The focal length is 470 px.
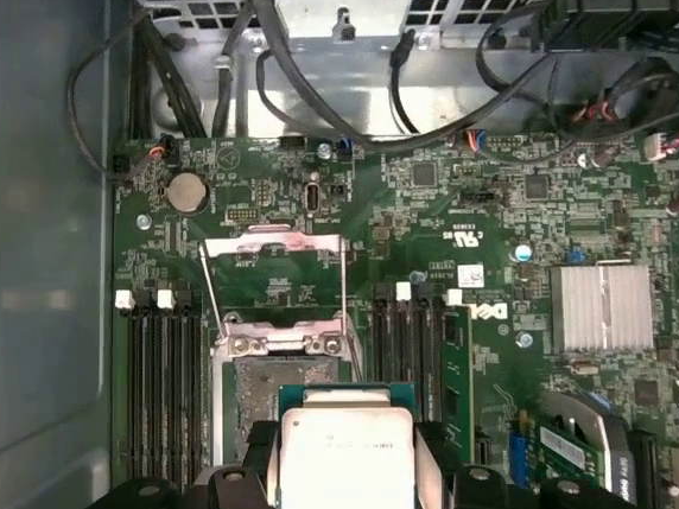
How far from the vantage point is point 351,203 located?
24.5 cm

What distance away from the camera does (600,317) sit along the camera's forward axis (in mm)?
231

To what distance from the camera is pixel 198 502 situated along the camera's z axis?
104mm

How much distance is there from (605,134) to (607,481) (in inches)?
6.49

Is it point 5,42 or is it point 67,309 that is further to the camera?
point 67,309

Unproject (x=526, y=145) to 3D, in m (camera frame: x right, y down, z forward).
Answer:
(0.097, -0.057, 0.249)

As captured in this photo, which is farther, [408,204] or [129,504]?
[408,204]

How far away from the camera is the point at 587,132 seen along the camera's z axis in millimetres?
244

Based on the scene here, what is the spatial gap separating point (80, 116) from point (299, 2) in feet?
0.39

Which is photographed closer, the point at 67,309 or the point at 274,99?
the point at 67,309

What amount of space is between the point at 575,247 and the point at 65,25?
0.869ft

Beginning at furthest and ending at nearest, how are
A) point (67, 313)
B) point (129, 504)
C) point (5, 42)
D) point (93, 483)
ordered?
point (93, 483), point (67, 313), point (5, 42), point (129, 504)

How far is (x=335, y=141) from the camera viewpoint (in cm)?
24.6

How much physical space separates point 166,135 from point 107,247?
65 mm

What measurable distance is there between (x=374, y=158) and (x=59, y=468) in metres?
0.20

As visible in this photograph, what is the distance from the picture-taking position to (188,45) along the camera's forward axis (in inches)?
10.45

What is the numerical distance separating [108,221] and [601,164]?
0.26 m

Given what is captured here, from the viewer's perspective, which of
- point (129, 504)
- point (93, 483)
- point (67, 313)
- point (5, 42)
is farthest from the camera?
point (93, 483)

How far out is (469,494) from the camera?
0.338 ft

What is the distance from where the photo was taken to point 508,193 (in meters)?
0.25

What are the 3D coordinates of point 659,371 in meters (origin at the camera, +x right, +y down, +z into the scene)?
(0.162, 0.060, 0.242)

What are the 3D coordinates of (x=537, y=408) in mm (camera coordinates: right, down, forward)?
(100, 78, 240)

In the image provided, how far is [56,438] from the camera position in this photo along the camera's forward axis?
191 mm
